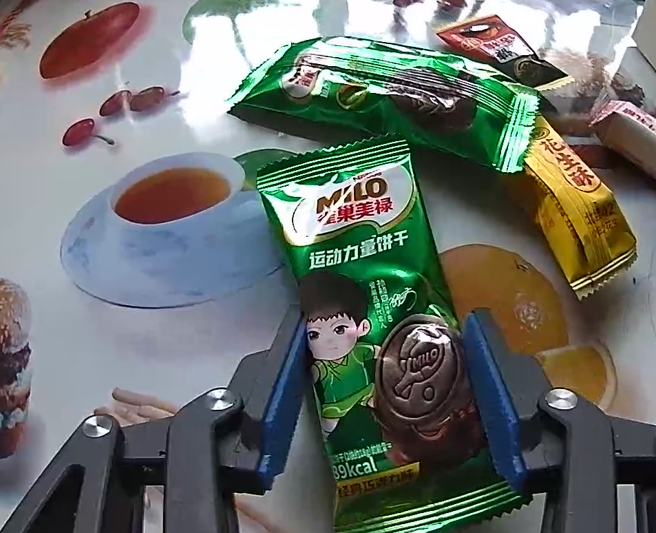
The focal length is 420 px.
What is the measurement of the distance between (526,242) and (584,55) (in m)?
0.130

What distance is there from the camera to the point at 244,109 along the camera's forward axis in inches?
6.96

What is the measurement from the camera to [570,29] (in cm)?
18.6

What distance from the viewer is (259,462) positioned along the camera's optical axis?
0.074 m

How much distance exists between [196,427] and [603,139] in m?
0.178

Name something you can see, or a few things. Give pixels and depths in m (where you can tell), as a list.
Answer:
- fruit-print counter (10,162)
- green foil milo biscuit packet (367,300): 0.119 m

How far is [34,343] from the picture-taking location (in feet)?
0.457

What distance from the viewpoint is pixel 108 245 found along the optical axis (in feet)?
0.504

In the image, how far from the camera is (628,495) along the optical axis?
0.095 meters

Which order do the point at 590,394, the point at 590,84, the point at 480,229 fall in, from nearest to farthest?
the point at 590,394 < the point at 480,229 < the point at 590,84

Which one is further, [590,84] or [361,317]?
[590,84]

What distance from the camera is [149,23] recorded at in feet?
0.734

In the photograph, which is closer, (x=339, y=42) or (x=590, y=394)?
(x=590, y=394)

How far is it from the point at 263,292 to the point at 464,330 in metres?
0.065

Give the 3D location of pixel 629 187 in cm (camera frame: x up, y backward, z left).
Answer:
(2.9, -13.9, -12.2)

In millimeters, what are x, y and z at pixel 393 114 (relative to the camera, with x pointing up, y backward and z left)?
(55, -146, -23)

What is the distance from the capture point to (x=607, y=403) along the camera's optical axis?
0.109 meters
